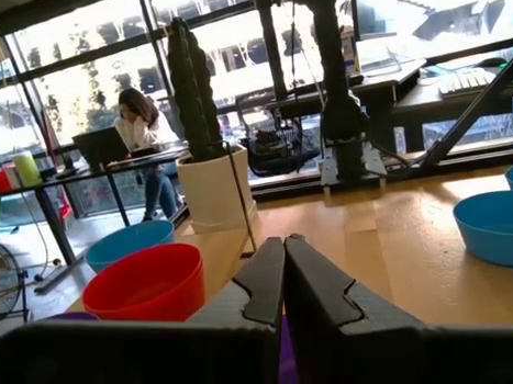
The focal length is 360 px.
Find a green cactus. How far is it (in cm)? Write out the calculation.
Position in the image: (192, 89)
Endpoints: (175, 93), (209, 85)
Size in pixels = sqrt((209 - 175)^2 + (93 - 85)^2) = 35 px
Real size ≈ 6.0 cm
Distance from the camera = focal length * real size / size in pixels = 360 * 6.0 / 35 = 61.7 cm
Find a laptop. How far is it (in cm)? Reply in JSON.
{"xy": [101, 147], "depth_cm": 234.7}
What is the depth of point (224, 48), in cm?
314.3
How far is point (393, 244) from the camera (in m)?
0.487
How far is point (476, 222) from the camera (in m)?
0.448
